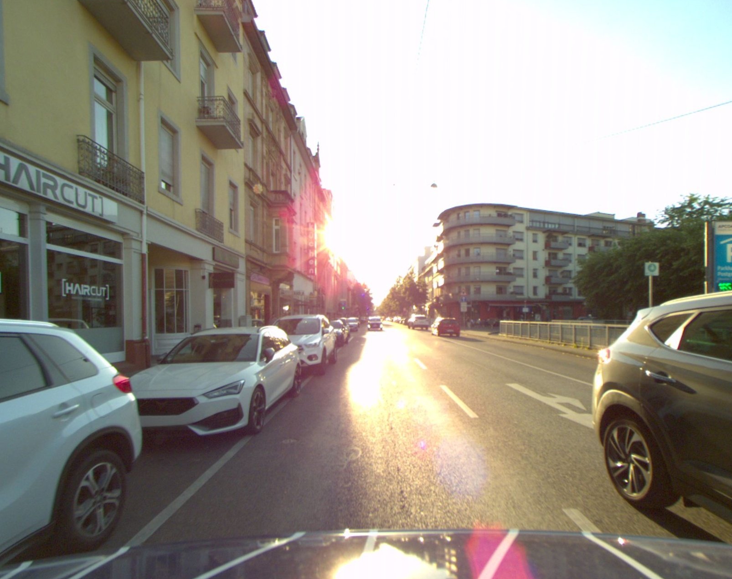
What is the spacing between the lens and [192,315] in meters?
15.7

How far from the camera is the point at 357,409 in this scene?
7.40 metres

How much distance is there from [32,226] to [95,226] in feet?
5.67

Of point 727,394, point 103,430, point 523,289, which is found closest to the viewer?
point 727,394

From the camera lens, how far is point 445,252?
7300cm

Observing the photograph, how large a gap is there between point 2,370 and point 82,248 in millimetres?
11584

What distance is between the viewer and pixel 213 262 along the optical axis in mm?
16634

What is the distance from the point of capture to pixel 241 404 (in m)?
5.18

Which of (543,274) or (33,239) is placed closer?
(33,239)

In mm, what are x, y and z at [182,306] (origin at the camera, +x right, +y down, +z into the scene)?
(-7303, 717, 16718)

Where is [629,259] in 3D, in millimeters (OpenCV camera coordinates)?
(19725, -2122, 30801)

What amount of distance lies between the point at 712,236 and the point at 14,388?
14.7 meters

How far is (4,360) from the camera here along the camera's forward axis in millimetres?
2542

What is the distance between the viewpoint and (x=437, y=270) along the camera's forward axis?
7471 centimetres

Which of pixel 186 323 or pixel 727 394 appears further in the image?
pixel 186 323

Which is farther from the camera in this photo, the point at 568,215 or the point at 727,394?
the point at 568,215

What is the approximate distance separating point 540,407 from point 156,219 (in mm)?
11198

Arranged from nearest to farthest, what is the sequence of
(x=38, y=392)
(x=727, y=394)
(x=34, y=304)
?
(x=727, y=394), (x=38, y=392), (x=34, y=304)

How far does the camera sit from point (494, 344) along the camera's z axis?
75.3 feet

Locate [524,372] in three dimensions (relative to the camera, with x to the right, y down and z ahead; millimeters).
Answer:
(4566, 2404, 11661)

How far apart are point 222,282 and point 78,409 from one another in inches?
538

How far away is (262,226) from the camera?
2389 cm

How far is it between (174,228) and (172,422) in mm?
9774
